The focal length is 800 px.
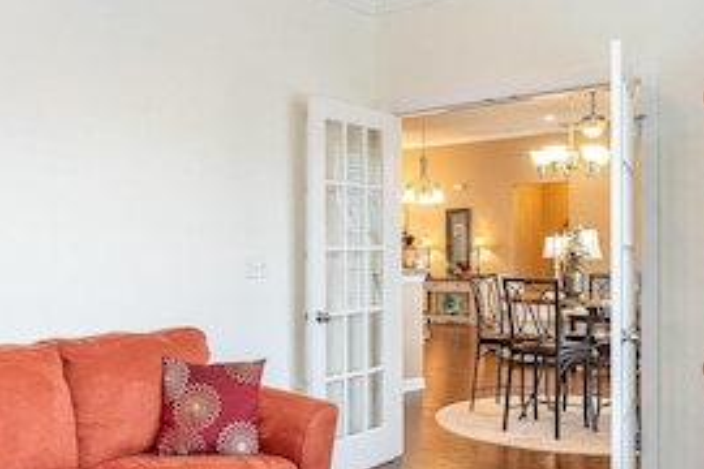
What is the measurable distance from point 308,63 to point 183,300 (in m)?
1.64

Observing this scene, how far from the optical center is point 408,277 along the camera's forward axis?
733cm

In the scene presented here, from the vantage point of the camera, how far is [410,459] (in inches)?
195

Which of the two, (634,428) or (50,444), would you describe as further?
(634,428)

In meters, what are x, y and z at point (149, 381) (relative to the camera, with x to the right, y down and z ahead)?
(-0.86, 0.63, 3.41)

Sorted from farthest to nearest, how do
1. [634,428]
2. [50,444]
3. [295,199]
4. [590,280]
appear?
[590,280], [295,199], [634,428], [50,444]

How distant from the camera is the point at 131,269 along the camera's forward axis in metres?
3.86

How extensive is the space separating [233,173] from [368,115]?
99 centimetres

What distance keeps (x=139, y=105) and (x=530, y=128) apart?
760 centimetres

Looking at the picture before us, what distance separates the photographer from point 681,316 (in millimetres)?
3810

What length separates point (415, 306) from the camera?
752cm

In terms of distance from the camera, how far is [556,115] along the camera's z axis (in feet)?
31.2

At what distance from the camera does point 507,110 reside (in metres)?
9.05

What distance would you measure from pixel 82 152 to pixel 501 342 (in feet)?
12.1

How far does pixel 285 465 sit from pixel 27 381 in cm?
105

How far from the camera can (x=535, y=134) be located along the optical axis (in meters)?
11.3

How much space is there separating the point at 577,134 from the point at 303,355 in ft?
22.6

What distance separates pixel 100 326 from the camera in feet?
12.2

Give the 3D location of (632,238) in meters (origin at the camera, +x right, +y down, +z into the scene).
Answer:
(1.33, 0.02, 3.73)

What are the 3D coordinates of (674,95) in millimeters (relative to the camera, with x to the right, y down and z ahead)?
(1572, -676, 3866)

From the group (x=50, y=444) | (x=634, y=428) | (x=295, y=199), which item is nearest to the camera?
(x=50, y=444)

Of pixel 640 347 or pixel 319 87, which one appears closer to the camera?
pixel 640 347

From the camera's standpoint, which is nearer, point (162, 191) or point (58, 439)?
point (58, 439)
